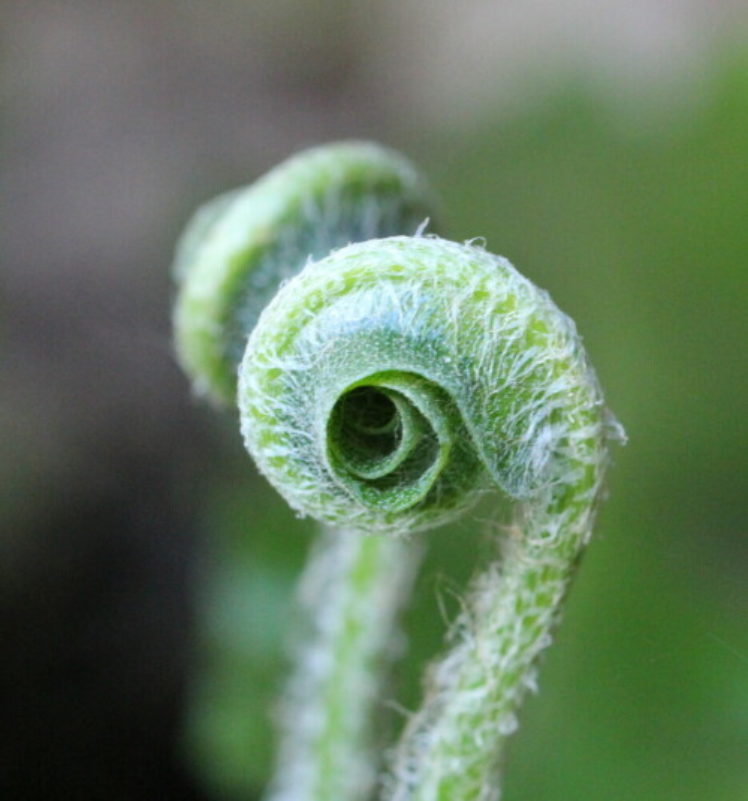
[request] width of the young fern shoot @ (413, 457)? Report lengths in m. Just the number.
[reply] 0.014
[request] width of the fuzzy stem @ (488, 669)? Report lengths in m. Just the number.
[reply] 0.004
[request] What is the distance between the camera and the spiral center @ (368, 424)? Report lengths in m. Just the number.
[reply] 0.071
